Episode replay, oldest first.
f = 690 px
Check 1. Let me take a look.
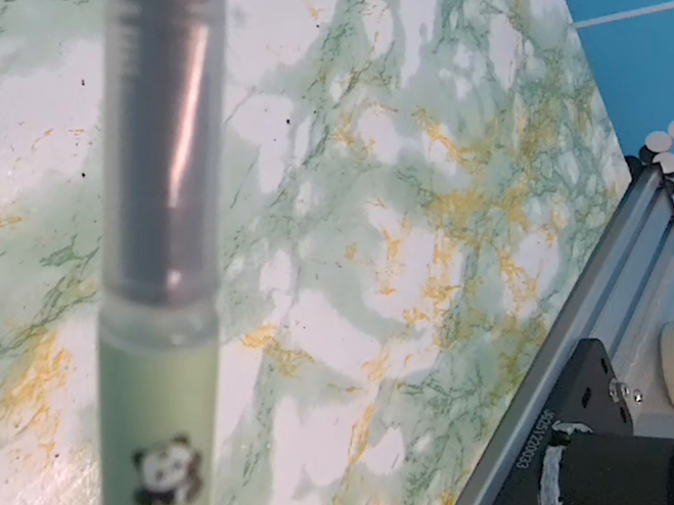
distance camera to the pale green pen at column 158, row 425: 0.063 m
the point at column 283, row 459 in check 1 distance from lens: 0.284 m
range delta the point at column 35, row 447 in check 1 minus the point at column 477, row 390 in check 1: -0.202 m
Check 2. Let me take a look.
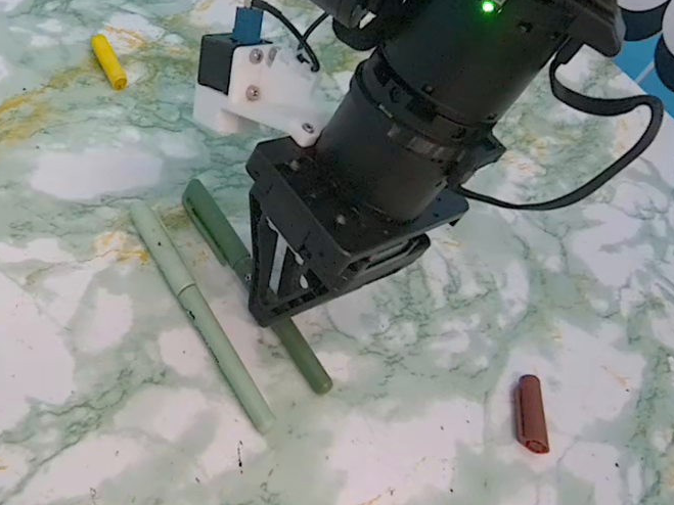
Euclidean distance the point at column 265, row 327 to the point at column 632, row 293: 0.278 m
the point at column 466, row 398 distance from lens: 0.424 m
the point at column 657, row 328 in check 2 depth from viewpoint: 0.533 m
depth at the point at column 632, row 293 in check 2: 0.544 m
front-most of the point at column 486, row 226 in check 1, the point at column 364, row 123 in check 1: the point at column 364, row 123 in check 1
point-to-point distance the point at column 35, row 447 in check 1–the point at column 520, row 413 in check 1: 0.302 m
